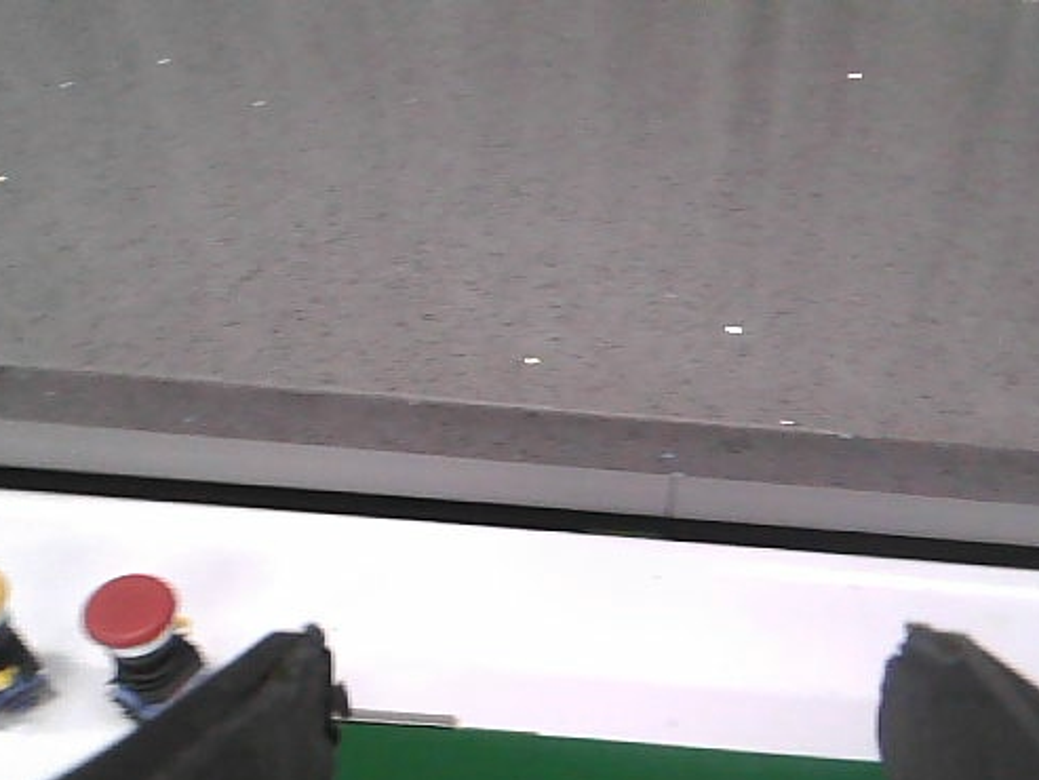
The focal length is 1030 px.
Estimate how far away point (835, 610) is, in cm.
55.7
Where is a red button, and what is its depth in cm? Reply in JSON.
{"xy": [131, 610], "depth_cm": 43.7}
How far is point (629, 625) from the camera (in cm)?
53.9
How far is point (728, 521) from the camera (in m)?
0.593
